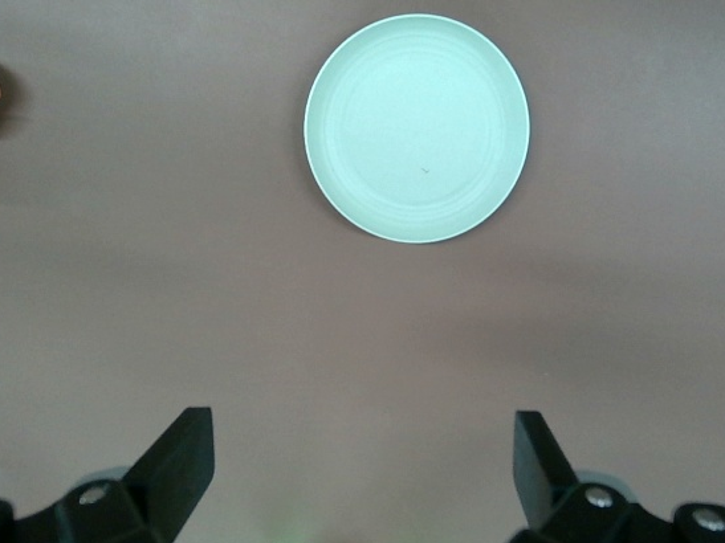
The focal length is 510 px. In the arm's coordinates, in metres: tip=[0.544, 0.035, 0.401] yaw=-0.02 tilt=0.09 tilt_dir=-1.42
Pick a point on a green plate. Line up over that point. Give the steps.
Green plate: at (418, 110)
Spot straight below the gripper: (382, 216)
Gap right in the image ≈ 0.039 m
Gap up in the image ≈ 0.110 m
Image right, in the arm's axes = (cos(yaw), sin(yaw)) = (cos(-0.02), sin(-0.02)) = (1.000, -0.020)
Image up, in the arm's axes = (-sin(yaw), cos(yaw)) = (0.020, 1.000)
Move = gap right · image right + gap up · image up = 0.039 · (1.000, -0.020) + 0.110 · (0.020, 1.000) = (0.041, 0.109) m
New position = tip + move = (0.544, 0.035) + (0.041, 0.109) = (0.585, 0.144) m
Distance to move = √(0.041² + 0.109²) = 0.116 m
Already lined up (within 0.02 m)? 0.116 ≥ 0.02, so no
